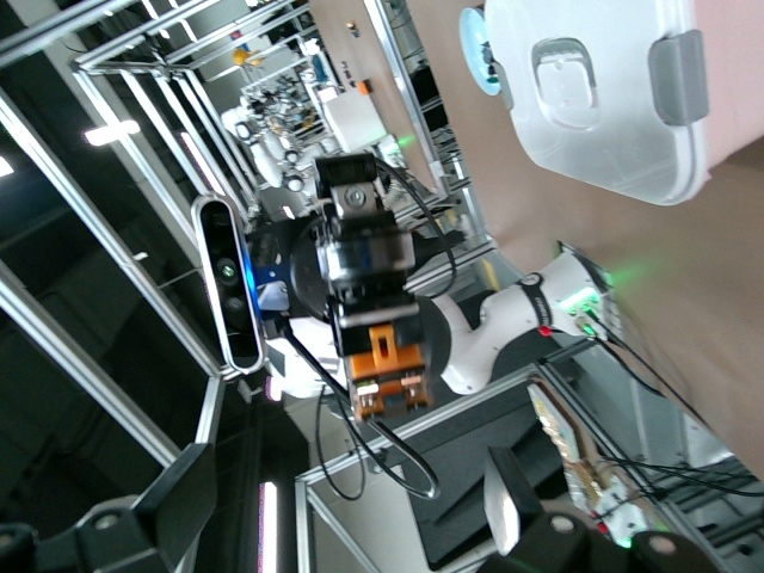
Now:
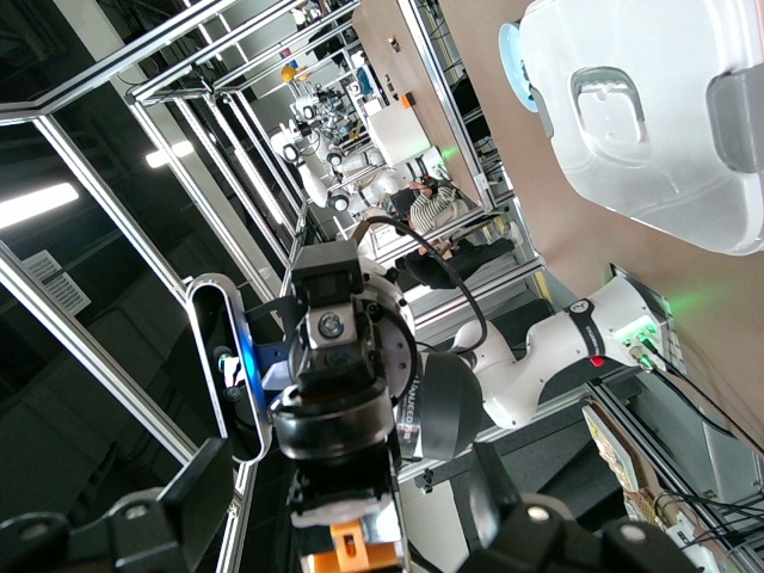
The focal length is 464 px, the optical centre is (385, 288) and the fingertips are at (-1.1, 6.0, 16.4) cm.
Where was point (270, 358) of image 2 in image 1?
[265, 278]
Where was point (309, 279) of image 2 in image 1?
[332, 166]
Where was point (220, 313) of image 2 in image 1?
[225, 228]
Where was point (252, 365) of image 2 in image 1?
[252, 280]
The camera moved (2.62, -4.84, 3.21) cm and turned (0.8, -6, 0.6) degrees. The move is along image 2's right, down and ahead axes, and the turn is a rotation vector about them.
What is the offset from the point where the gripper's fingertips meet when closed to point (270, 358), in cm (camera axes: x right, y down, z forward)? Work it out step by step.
Match in image 1: (265, 278)
Lens distortion: small
With the camera's turn undone = (265, 278) rotated by (-0.8, 6, -0.6) degrees = (316, 286)
Parallax in y = 286 - 358 = -72 px
Pixels from centre = 286 - 288 = -2 px
Depth = (focal length * move down - pixels from centre * move ahead) / parallax = (464 * (-4.84) - (-2) * 3.21) / (-72) = (-2245.76 - (-6.42)) / (-72) = -2239.34 / (-72) = 31.1 cm
Right of the camera = (x - centre x) * depth / focal length = (270 - 385) * 31.1 / 464 = -7.7 cm
Down from the camera = (y - centre y) * depth / focal length = (358 - 288) * 31.1 / 464 = 4.7 cm
Offset = (right, down, depth) - fingertips = (-7.7, 4.7, 31.1) - (-1.1, 6.0, 16.4) = (-6.6, -1.3, 14.7) cm
Would the fingertips close on that exact spot? no
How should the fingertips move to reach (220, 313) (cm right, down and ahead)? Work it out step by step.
Match in image 1: (225, 228)
Lens distortion: small
With the camera's turn undone = (225, 228) rotated by (-0.8, 6, -0.6) degrees = (277, 238)
Parallax in y = 238 - 313 = -75 px
Pixels from centre = 238 - 288 = -50 px
Depth = (focal length * move down - pixels from centre * move ahead) / parallax = (464 * (-4.84) - (-50) * 3.21) / (-75) = (-2245.76 - (-160.5)) / (-75) = -2085.26 / (-75) = 27.8 cm
Right of the camera = (x - centre x) * depth / focal length = (220 - 385) * 27.8 / 464 = -9.9 cm
Down from the camera = (y - centre y) * depth / focal length = (313 - 288) * 27.8 / 464 = 1.5 cm
Offset = (right, down, depth) - fingertips = (-9.9, 1.5, 27.8) - (-1.1, 6.0, 16.4) = (-8.8, -4.5, 11.4) cm
Would the fingertips close on that exact spot? no
